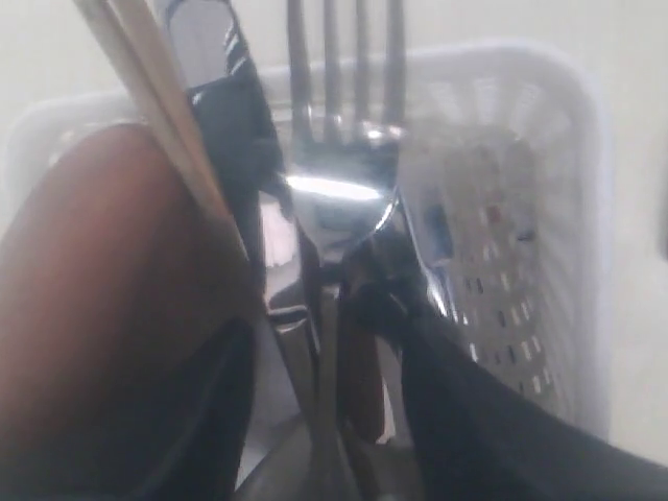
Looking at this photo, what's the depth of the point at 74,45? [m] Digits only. 0.253
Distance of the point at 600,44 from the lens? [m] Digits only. 0.174
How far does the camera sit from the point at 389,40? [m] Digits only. 0.200
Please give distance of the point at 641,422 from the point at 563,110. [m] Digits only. 0.115
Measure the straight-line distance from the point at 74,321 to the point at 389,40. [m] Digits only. 0.155
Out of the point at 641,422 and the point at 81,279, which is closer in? point at 81,279
